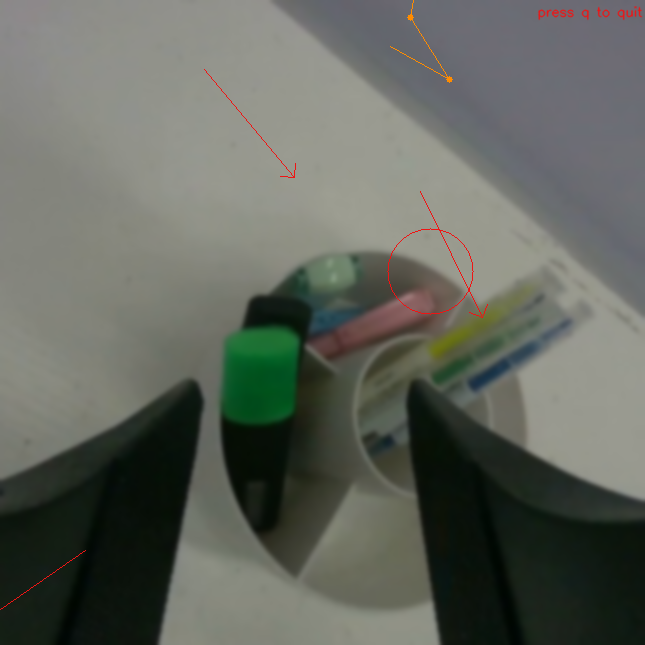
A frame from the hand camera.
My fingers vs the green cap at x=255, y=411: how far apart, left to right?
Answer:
Just about 0.7 in to the left.
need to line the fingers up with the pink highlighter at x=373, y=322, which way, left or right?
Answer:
That's right.
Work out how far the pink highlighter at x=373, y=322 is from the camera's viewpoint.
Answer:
It's about 10.1 in away.
